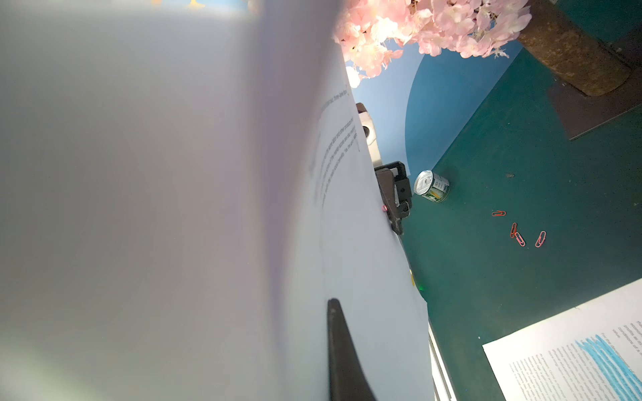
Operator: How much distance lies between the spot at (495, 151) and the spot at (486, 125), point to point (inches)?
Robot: 3.7 inches
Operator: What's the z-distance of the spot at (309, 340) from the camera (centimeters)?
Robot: 7.2 centimeters
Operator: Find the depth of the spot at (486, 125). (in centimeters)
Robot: 60.6 centimeters
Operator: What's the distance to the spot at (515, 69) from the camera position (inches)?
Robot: 22.9 inches
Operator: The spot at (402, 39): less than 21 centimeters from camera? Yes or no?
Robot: no
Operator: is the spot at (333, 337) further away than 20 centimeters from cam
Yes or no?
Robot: no
